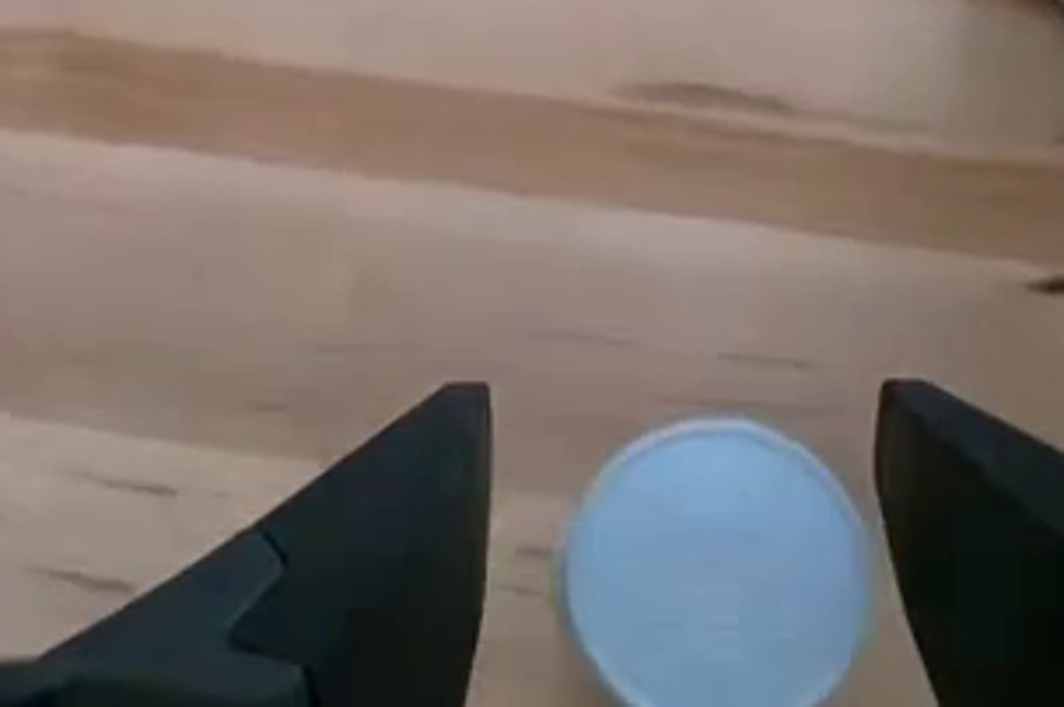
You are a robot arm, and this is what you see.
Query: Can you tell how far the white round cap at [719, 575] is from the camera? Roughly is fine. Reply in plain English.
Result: About 0.10 m.
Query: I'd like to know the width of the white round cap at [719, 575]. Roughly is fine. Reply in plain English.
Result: About 0.03 m across.
